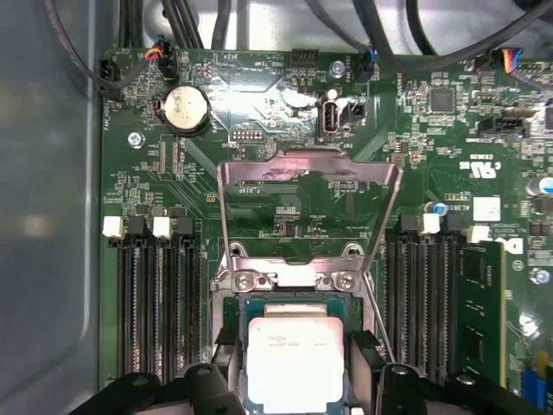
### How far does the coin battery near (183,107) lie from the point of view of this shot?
0.156 meters.

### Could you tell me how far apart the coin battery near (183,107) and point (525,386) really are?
0.211 meters.

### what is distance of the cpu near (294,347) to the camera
0.148 meters.

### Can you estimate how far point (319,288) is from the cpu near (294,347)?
0.028 meters.

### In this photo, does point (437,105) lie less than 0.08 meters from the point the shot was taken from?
No.

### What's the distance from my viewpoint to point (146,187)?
0.161 meters.

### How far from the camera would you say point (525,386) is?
0.164 meters.

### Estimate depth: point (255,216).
0.163 meters.

